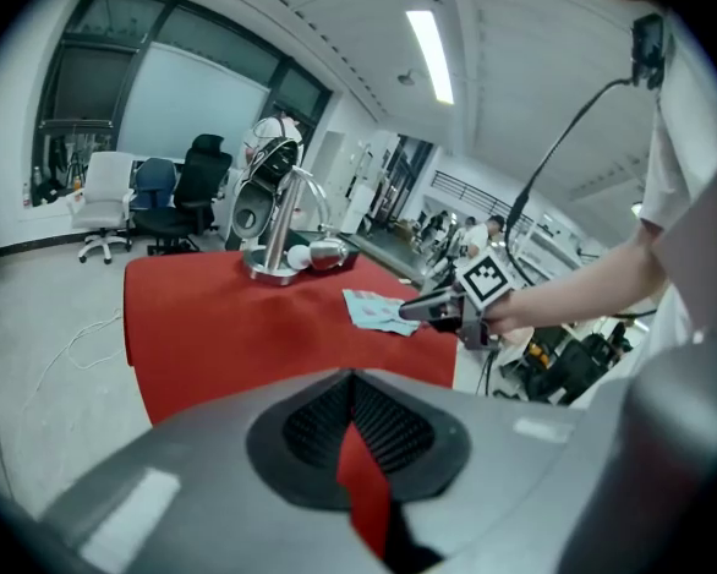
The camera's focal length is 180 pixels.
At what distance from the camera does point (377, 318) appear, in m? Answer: 0.438 meters
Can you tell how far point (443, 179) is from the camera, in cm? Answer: 567.2 centimeters
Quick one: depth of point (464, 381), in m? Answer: 1.767 meters
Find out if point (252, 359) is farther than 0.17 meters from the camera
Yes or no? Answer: yes
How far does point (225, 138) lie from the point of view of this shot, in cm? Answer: 155.5 centimeters
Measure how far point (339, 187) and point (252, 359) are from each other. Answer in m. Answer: 3.061 meters
